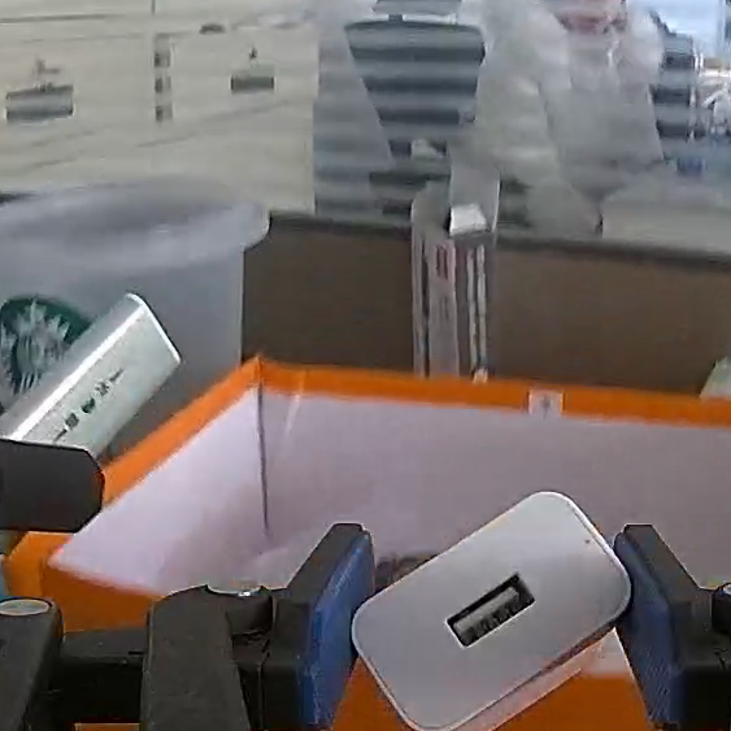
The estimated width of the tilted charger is 24 mm.
